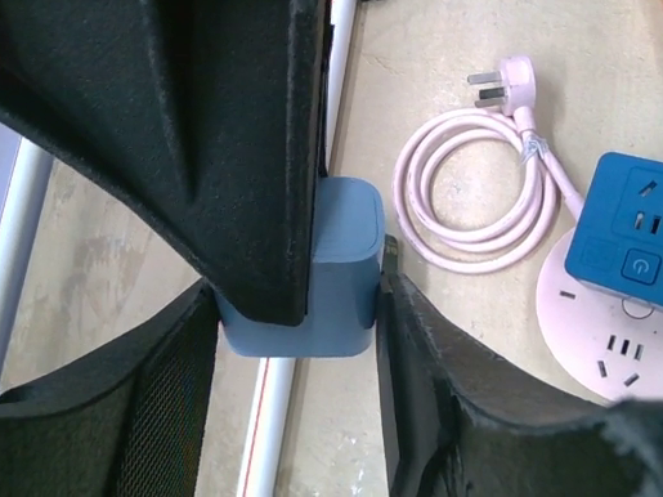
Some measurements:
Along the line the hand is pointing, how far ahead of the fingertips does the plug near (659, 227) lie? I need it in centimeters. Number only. 6.1
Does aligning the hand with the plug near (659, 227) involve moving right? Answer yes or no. Yes
